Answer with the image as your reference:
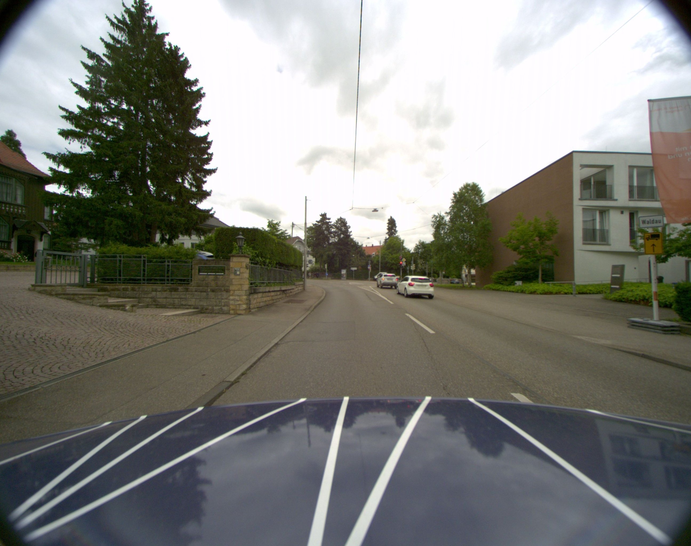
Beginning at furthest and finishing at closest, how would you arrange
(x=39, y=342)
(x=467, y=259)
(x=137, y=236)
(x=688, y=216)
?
(x=467, y=259) → (x=137, y=236) → (x=688, y=216) → (x=39, y=342)

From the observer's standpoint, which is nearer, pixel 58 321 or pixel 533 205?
pixel 58 321

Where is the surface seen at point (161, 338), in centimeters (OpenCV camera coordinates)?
(-446, 150, 583)

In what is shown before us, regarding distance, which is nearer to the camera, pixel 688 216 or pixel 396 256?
pixel 688 216

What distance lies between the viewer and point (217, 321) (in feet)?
26.0

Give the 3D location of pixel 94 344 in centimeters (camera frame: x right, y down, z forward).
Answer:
(-518, 140, 498)

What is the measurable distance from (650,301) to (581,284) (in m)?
7.67

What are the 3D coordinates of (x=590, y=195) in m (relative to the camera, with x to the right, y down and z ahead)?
(20.22, -6.70, 20.16)

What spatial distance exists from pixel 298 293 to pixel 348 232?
159ft

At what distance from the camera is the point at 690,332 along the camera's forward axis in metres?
6.13

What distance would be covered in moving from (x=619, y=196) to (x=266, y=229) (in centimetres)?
2851

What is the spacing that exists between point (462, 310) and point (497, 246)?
19.5 m

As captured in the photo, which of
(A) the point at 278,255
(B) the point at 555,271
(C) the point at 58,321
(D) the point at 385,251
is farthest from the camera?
(D) the point at 385,251

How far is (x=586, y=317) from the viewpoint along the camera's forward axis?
29.8ft

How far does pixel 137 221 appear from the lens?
17.8m

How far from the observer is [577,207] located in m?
17.1

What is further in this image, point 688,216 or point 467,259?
point 467,259

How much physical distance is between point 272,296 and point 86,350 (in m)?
6.87

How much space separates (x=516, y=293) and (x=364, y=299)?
11806 mm

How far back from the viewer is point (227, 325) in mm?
7381

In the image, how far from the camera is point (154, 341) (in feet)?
18.1

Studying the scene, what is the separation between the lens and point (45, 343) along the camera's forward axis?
461 centimetres

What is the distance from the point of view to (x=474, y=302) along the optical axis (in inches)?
559
